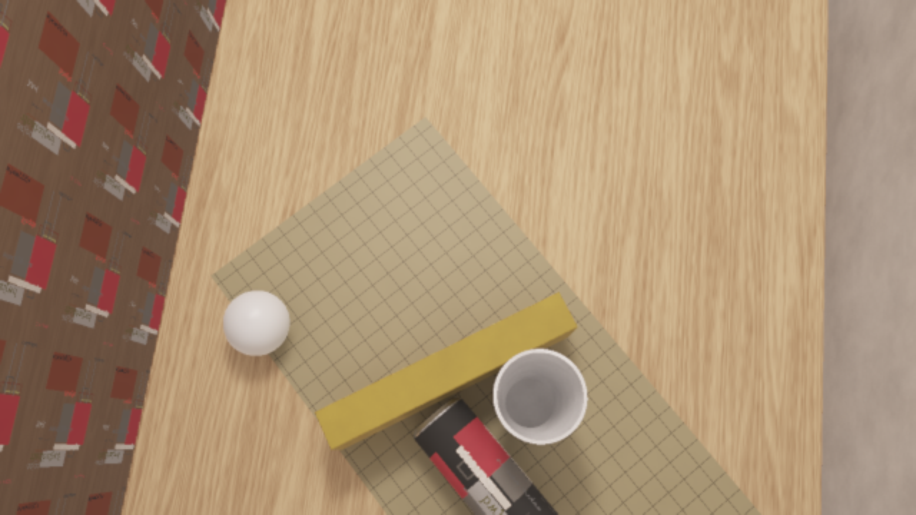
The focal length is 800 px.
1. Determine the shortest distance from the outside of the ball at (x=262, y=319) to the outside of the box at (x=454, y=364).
around 0.07 metres
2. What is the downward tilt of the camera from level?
around 77°
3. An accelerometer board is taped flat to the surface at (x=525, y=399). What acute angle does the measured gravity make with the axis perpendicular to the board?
around 0°
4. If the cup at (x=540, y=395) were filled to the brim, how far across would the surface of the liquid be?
around 0.07 metres
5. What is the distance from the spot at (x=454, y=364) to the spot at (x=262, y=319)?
around 0.17 metres
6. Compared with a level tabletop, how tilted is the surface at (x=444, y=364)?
around 0°
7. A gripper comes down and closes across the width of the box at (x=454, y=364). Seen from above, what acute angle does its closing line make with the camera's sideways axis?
around 66°
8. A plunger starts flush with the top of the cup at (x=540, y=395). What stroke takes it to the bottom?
around 0.10 metres
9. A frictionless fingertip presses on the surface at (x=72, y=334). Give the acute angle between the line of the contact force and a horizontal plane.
around 0°
